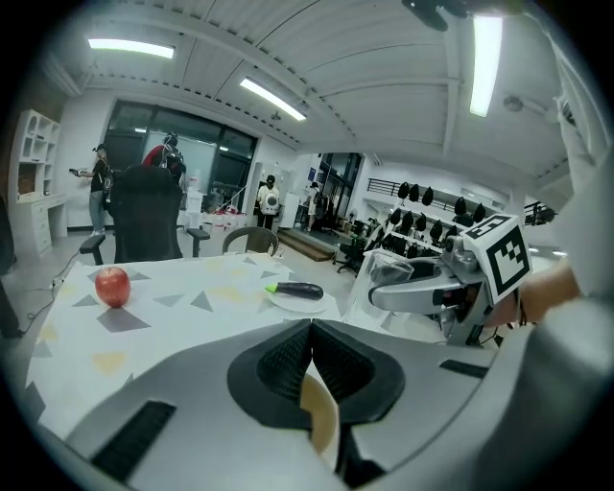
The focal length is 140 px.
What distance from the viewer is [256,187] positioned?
3186 millimetres

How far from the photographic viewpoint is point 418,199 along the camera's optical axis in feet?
6.047

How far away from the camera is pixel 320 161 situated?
432.6 cm

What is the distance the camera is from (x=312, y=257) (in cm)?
300.3

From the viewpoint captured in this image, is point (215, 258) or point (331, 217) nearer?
point (215, 258)

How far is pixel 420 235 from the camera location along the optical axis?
184.3 cm

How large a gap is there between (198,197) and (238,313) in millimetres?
3131

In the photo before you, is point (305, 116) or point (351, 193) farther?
point (351, 193)

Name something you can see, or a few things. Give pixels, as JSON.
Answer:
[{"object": "glass", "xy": [389, 267]}]

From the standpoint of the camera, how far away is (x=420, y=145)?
198.7 cm

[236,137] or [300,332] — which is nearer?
[300,332]

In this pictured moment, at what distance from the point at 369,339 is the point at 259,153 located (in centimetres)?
406.3

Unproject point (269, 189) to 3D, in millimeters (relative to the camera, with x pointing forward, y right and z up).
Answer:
(2966, -885, 1273)

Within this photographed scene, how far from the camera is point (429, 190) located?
1.613 m

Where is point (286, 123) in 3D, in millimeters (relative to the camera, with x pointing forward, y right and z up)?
(2723, -542, 2882)

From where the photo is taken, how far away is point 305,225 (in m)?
4.587

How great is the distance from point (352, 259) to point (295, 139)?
3.571 meters

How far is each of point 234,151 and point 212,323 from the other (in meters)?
4.059
